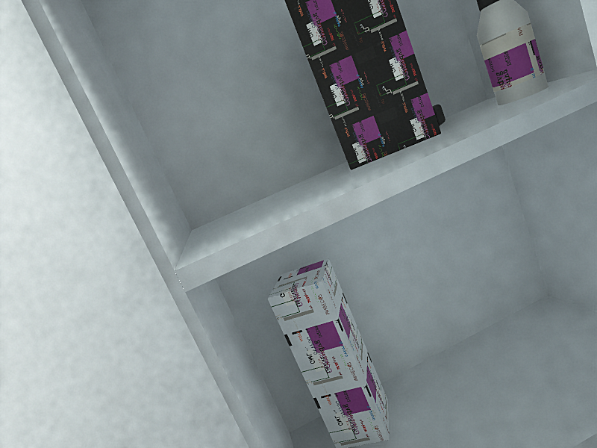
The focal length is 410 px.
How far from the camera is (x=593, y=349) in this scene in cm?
47.3

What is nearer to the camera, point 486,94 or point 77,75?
point 77,75

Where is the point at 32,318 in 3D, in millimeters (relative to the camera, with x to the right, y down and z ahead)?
(-124, 44, 190)

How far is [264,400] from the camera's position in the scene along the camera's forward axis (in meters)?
0.446

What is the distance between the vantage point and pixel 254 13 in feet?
1.570

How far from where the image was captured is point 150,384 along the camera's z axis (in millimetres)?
241

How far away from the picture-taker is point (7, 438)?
6.48 inches

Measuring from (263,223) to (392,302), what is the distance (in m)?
0.302

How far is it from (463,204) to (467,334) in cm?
18.8

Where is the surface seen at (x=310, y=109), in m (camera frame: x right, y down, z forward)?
(0.015, -0.142, 0.505)

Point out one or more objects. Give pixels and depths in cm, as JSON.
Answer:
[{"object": "box", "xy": [331, 355], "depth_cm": 45.2}]

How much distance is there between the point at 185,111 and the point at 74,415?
0.361 meters

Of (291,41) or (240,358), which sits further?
(291,41)

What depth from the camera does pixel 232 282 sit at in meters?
0.511

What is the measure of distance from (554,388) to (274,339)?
32.3cm

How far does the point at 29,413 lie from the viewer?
0.175 m

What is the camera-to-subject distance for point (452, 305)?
57.7cm

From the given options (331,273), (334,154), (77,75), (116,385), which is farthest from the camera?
(334,154)
